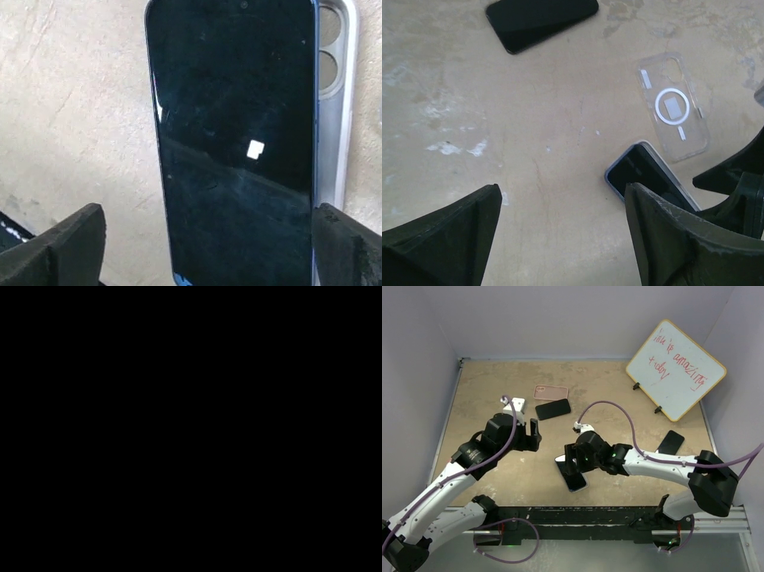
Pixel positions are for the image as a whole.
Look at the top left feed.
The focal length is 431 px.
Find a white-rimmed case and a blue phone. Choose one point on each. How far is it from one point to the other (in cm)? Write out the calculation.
White-rimmed case: at (340, 53), depth ≈ 17.7 cm
Blue phone: at (233, 137), depth ≈ 18.4 cm
Difference across the image ≈ 5.6 cm
Depth difference = 18.4 - 17.7 = 0.7 cm
Total distance = sqrt(difference across the image^2 + depth difference^2) = sqrt(5.6^2 + 0.7^2) = 5.6 cm
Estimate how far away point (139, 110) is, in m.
0.223
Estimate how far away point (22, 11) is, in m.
0.236
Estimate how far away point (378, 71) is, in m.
0.174
